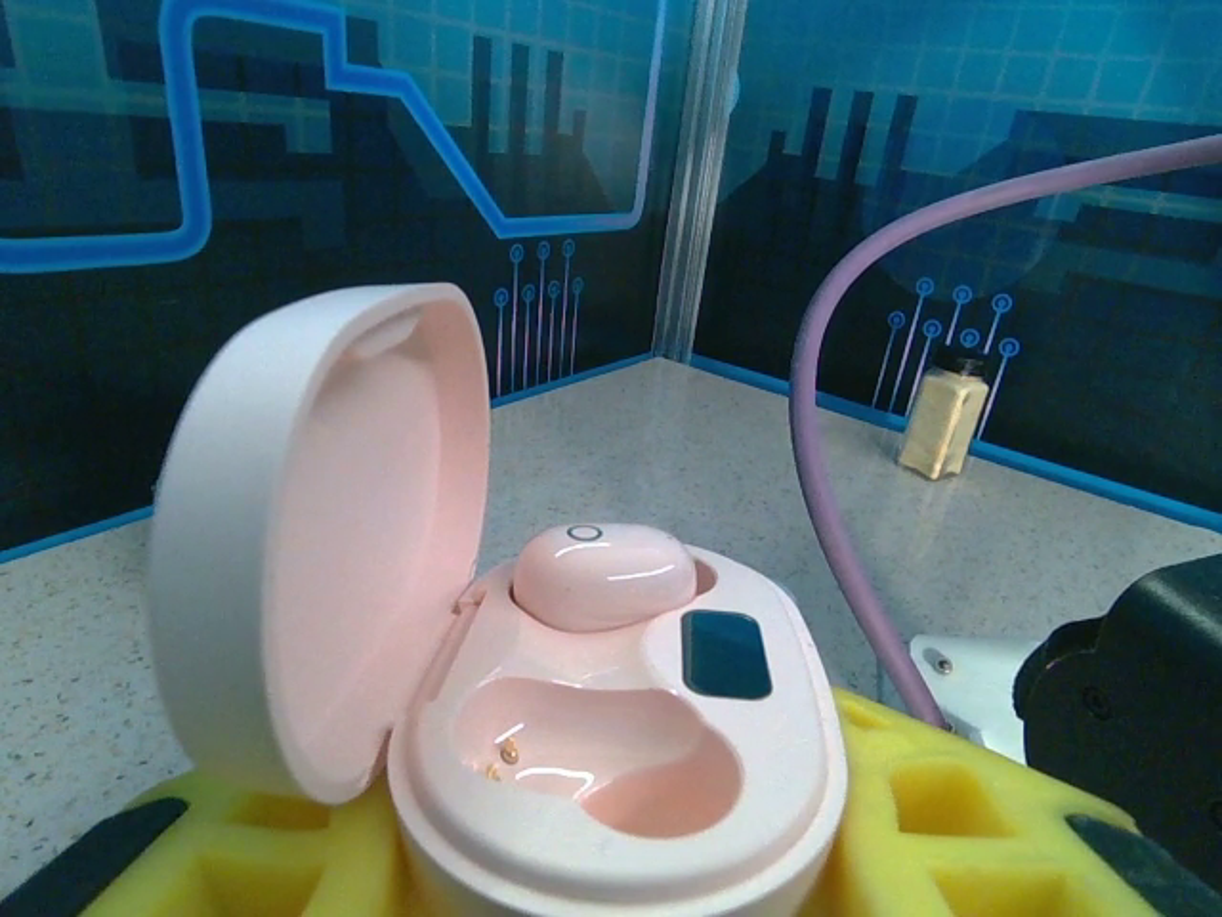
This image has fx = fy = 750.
> After a left-right flip of the image, is the lid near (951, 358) to the right or left of the pink earbud near (583, 577)?
left
> If a photographer sorted just the pink earbud near (583, 577) and the lid into near and far layers, would the lid go in the foreground or the background?
the background
> Should the operator aim the camera further left or right to frame the lid in the middle?
right
> Does reaching the lid with the camera take a longer move than reaching the pink earbud near (583, 577)?
yes
